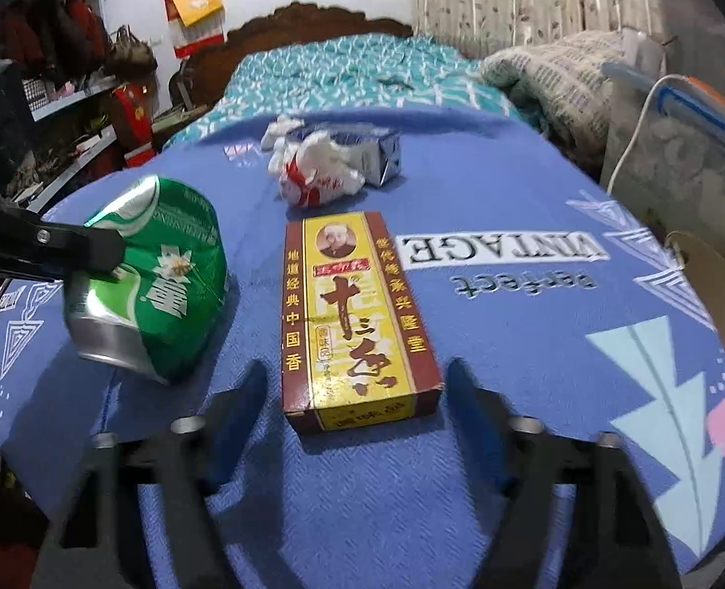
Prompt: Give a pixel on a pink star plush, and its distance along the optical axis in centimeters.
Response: pink star plush not found

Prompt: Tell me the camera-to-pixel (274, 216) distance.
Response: around 24.0cm

